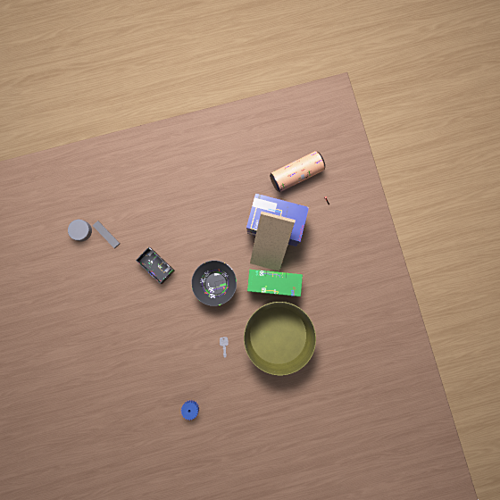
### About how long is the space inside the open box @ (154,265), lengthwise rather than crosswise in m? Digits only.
0.08

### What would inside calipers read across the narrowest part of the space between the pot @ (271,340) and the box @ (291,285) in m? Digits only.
0.02

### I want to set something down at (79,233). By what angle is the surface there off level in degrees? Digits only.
1

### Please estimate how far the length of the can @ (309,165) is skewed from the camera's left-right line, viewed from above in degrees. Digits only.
26

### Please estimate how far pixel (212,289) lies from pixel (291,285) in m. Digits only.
0.20

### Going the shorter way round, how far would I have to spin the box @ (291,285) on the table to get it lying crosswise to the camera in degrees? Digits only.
6

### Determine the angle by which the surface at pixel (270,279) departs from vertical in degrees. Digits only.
90

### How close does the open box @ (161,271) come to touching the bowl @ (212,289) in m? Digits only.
0.06

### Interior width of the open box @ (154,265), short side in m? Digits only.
0.04

